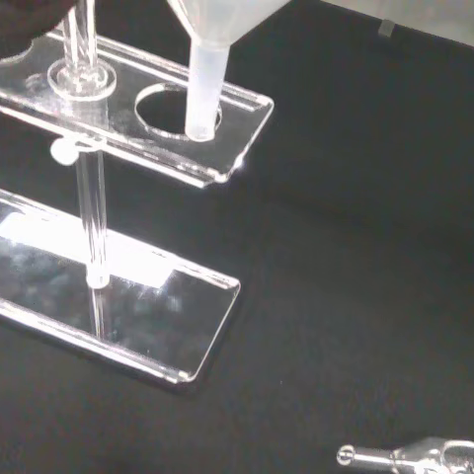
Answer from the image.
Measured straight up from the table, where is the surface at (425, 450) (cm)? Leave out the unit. 2.1
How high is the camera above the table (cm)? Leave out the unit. 38.8
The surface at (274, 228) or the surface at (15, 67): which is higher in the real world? surface at (15, 67)
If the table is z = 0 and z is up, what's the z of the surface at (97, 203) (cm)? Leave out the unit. 9.1
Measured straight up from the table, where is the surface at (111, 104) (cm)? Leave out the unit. 18.4
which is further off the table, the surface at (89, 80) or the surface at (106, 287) surface at (89, 80)
